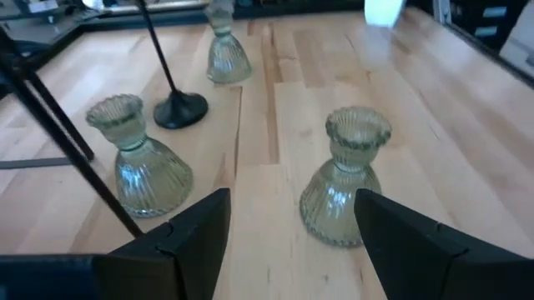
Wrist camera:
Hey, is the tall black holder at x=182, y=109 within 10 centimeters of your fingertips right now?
nope
